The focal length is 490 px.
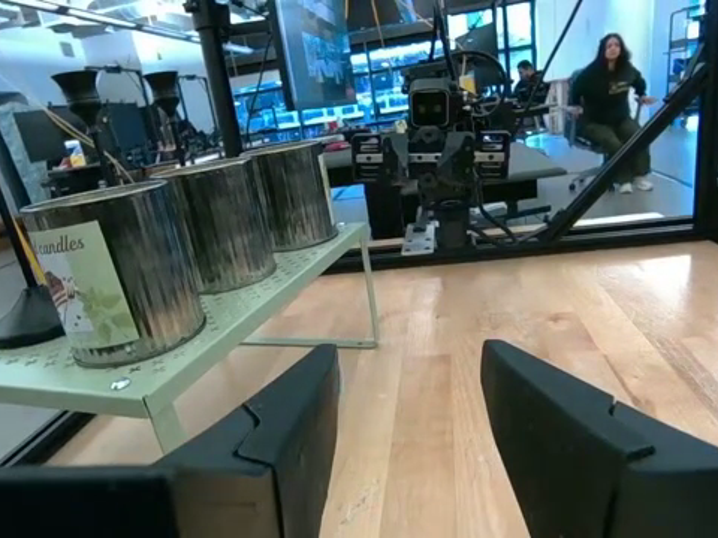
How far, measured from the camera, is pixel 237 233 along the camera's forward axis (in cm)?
35.3

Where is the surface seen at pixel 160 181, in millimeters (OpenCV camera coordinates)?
(-120, -53, 293)

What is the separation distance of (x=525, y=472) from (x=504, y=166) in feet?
1.677

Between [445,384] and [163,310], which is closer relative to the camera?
[163,310]

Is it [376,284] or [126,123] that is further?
[126,123]

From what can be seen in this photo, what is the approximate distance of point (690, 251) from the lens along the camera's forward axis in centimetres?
64.9

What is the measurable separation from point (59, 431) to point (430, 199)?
550 millimetres

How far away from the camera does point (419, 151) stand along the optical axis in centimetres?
57.0

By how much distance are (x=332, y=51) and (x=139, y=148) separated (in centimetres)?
368.8

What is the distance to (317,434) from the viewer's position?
0.079 m

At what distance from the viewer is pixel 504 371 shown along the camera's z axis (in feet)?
0.300

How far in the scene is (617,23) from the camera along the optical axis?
3.919 meters

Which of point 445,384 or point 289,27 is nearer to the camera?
point 445,384

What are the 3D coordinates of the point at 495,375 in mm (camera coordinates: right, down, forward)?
(27, 21, 96)

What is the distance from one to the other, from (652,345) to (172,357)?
41.8cm

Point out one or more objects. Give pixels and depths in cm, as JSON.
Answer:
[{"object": "table", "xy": [552, 332], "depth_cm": 49.9}]

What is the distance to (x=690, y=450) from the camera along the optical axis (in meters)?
0.059

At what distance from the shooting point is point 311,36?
116.0 centimetres
